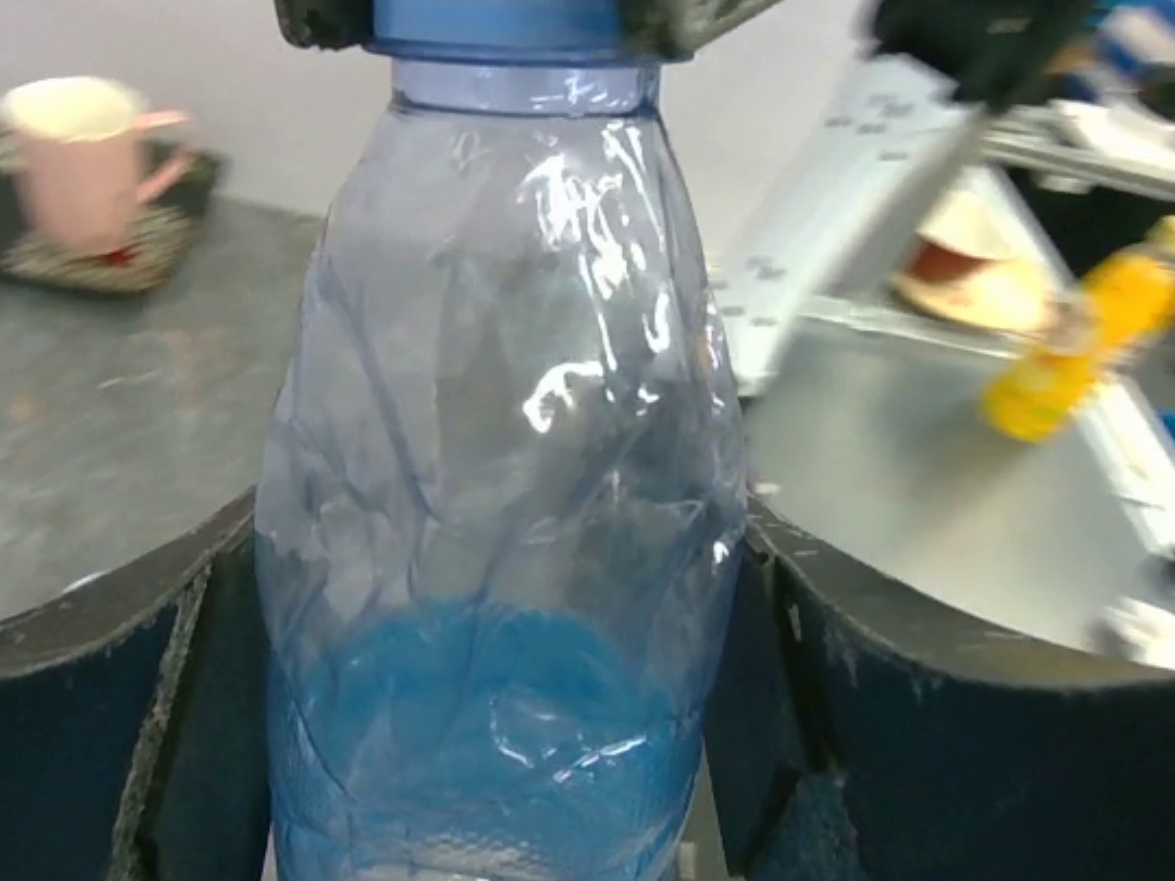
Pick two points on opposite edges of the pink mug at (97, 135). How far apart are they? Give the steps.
Actual size ≈ 12.1 cm
Edges: (82, 77), (127, 243)
Size in pixels = √((127 - 82)² + (243 - 77)²) = 172 px
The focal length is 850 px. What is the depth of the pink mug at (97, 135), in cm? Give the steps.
Depth = focal length · actual size / size in pixels = 850 · 12.1 / 172 = 59.8 cm
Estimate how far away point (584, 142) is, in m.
0.087
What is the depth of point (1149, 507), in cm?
72.9
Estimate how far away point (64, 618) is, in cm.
7.9
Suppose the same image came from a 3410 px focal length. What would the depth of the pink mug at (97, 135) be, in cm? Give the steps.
Depth = focal length · actual size / size in pixels = 3410 · 12.1 / 172 = 239.9 cm
